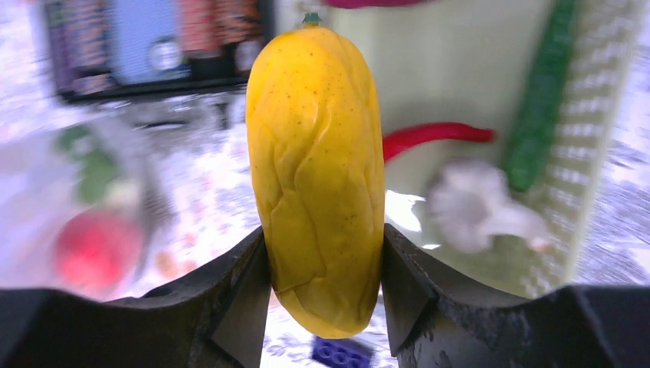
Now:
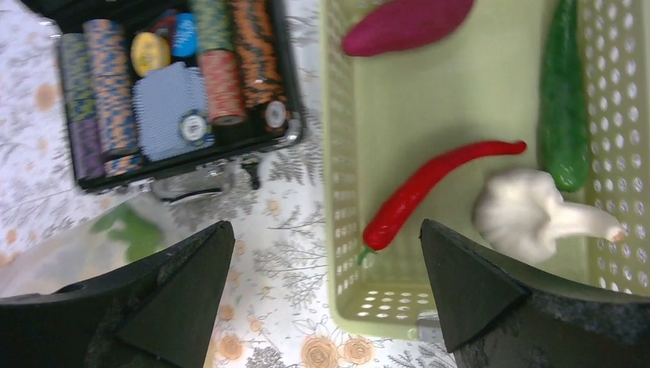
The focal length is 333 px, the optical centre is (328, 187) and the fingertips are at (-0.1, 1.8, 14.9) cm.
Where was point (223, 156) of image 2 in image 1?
[193, 92]
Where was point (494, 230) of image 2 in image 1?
[440, 213]
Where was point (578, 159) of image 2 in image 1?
[533, 161]
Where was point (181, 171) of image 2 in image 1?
[151, 100]
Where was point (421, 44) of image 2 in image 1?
[407, 2]
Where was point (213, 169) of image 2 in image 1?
[185, 103]
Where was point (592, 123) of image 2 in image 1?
[566, 125]
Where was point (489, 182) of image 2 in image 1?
[444, 167]
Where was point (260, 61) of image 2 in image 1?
out of view
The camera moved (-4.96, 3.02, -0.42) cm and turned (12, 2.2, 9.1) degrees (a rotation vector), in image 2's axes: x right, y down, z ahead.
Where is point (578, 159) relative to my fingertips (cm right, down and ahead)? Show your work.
Match in image 1: (533, 161)
Lens distortion: small
Without the rotation = (533, 161) rotated by (-12, -2.2, -9.1) degrees = (514, 200)
Parallax in x = 514 - 578 = -64 px
Pixels from centre = 514 - 328 = 186 px
Depth = (focal length * move right - pixels from centre * move ahead) / parallax = (333 * (-4.96) - 186 * (-0.42)) / (-64) = (-1651.68 - (-78.12)) / (-64) = -1573.56 / (-64) = 24.6 cm
Right of the camera: about 18.8 cm
Down from the camera: about -2.1 cm
From the fingertips = (right, down, depth) - fingertips = (18.8, -2.1, 24.6) - (-0.1, 1.8, 14.9) = (18.9, -3.9, 9.7) cm
Between the fingers? no
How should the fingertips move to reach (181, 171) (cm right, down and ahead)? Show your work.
Match in image 1: (151, 100)
Lens distortion: small
Without the rotation = (151, 100) rotated by (-12, -2.2, -9.1) degrees = (133, 200)
Parallax in x = 133 - 181 = -48 px
Pixels from centre = 133 - 328 = -195 px
Depth = (focal length * move right - pixels from centre * move ahead) / parallax = (333 * (-4.96) - (-195) * (-0.42)) / (-48) = (-1651.68 - 81.9) / (-48) = -1733.58 / (-48) = 36.1 cm
Right of the camera = (x - centre x) * depth / focal length = (181 - 328) * 36.1 / 333 = -15.9 cm
Down from the camera = (y - centre y) * depth / focal length = (171 - 187) * 36.1 / 333 = -1.7 cm
From the fingertips = (right, down, depth) - fingertips = (-15.9, -1.7, 36.1) - (-0.1, 1.8, 14.9) = (-15.8, -3.5, 21.2) cm
Between the fingers? no
